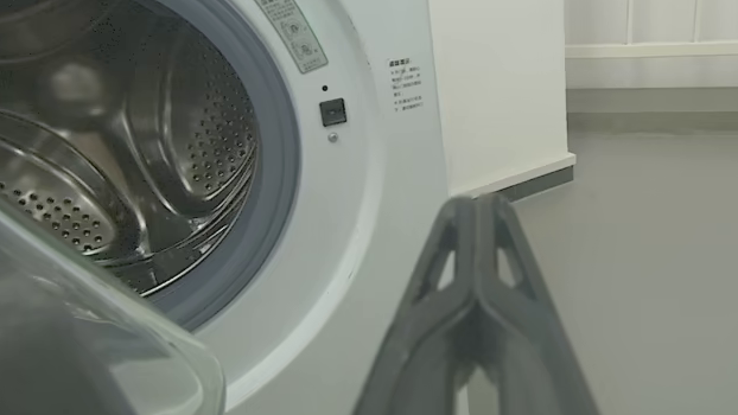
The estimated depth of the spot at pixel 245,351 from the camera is 57 cm.
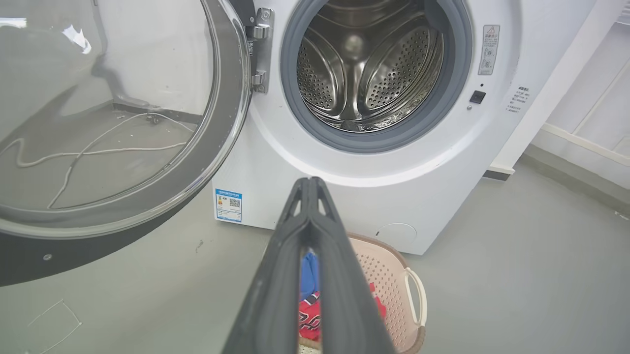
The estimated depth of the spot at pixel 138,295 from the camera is 51 cm.
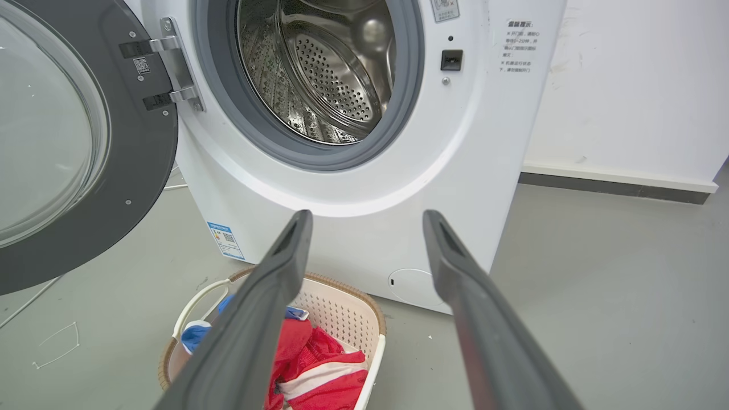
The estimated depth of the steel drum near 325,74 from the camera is 75 cm.
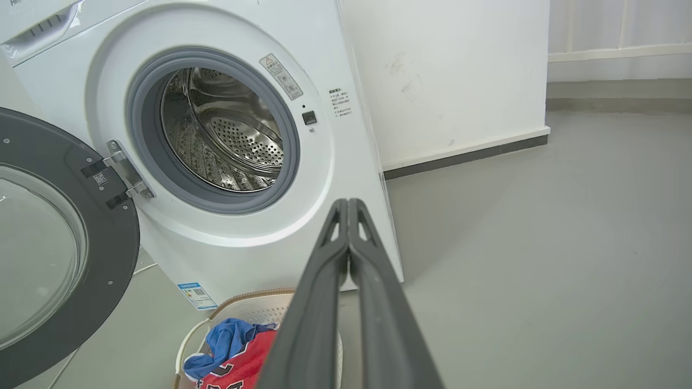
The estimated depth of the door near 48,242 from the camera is 44 cm.
